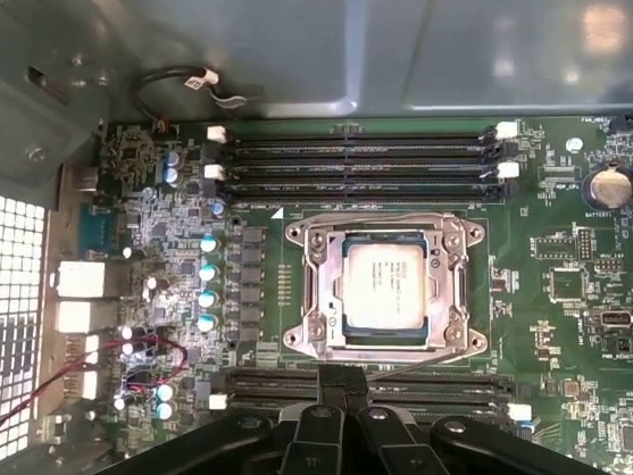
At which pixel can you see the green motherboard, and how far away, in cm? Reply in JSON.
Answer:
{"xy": [577, 309], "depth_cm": 22.6}

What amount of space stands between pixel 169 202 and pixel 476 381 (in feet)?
0.606

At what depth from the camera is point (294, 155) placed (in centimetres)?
24.2

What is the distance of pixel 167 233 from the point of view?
24.4 cm

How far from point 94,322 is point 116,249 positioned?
43 mm

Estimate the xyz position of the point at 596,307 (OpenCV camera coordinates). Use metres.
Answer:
(0.140, 0.035, 0.226)

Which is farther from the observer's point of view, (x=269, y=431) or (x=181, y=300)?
(x=181, y=300)

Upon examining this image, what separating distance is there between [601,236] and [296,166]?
16.1cm

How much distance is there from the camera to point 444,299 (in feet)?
0.734

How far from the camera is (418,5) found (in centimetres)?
15.2

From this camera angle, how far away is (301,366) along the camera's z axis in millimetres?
231

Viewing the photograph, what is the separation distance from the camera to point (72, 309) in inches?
8.44

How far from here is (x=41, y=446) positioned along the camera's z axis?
20.6 centimetres

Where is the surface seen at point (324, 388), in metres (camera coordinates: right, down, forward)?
(0.002, 0.048, 0.144)

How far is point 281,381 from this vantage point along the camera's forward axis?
228 mm

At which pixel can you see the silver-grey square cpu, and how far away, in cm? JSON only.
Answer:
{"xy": [386, 284], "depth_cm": 22.5}

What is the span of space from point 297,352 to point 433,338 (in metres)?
0.069

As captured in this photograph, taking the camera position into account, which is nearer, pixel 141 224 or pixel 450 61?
pixel 450 61

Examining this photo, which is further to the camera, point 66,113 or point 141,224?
point 141,224
